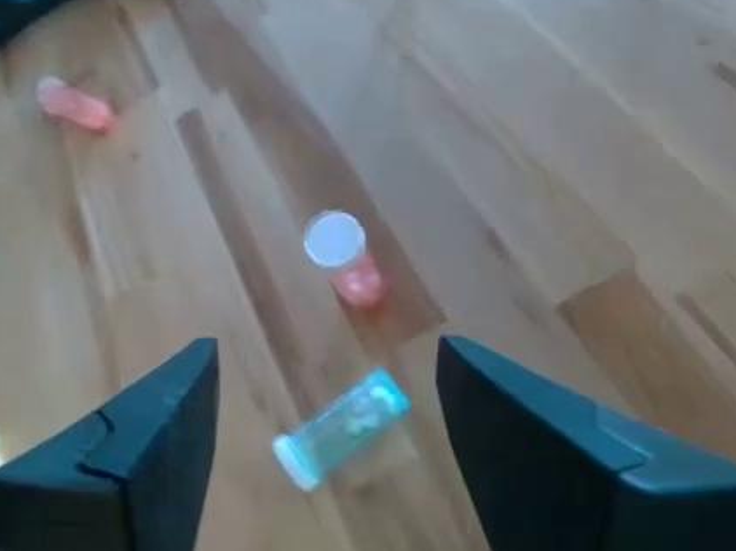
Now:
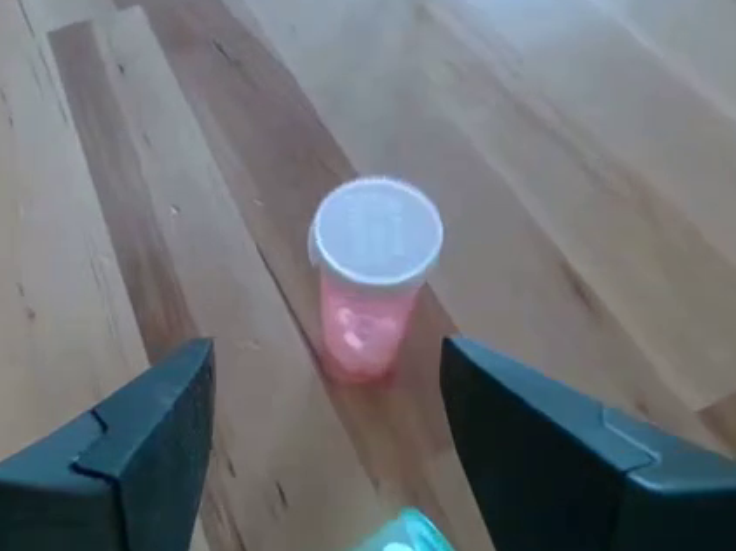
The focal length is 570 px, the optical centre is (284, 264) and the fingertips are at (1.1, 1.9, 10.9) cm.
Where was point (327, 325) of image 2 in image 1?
[341, 282]
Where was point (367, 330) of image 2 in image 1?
[364, 281]
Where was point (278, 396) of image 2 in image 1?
[321, 322]
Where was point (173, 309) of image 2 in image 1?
[266, 286]
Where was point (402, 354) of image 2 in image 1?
[387, 292]
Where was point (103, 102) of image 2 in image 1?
[211, 160]
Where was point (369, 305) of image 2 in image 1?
[361, 268]
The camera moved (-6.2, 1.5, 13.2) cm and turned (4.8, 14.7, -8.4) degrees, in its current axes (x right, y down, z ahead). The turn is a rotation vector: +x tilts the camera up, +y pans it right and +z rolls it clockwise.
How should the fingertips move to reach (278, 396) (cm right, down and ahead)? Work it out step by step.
Match in image 1: (321, 322)
Lens distortion: small
With the camera's turn undone = (321, 322) rotated by (-4.8, -14.7, 8.4) degrees = (160, 366)
Shift in x = 160 - 278 = -118 px
Pixels from centre = 160 - 284 = -124 px
Depth = (focal length × move right - pixels from centre × move ahead) / shift = (570 × (-6.2) - (-124) × 13.2) / (-118) = (-3534 - (-1636.8)) / (-118) = -1897.2 / (-118) = 16.1 cm
Right of the camera = (x - centre x) × depth / focal length = (278 - 284) × 16.1 / 570 = -0.2 cm
Down from the camera = (y - centre y) × depth / focal length = (396 - 264) × 16.1 / 570 = 3.7 cm
From the fingertips = (right, down, depth) - fingertips = (-0.2, 3.7, 16.1) - (1.1, 1.9, 10.9) = (-1.3, 1.8, 5.2) cm
Between the fingers? no
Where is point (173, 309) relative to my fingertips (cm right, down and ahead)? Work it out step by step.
Match in image 1: (266, 286)
Lens distortion: small
With the camera's turn undone = (266, 286) rotated by (-4.8, -14.7, 8.4) degrees = (108, 322)
Shift in x = 108 - 173 = -65 px
Pixels from centre = 108 - 284 = -176 px
Depth = (focal length × move right - pixels from centre × move ahead) / shift = (570 × (-6.2) - (-176) × 13.2) / (-65) = (-3534 - (-2323.2)) / (-65) = -1210.8 / (-65) = 18.6 cm
Right of the camera = (x - centre x) × depth / focal length = (173 - 284) × 18.6 / 570 = -3.6 cm
Down from the camera = (y - centre y) × depth / focal length = (309 - 264) × 18.6 / 570 = 1.5 cm
From the fingertips = (right, down, depth) - fingertips = (-3.6, 1.5, 18.6) - (1.1, 1.9, 10.9) = (-4.7, -0.4, 7.7) cm
Between the fingers? no
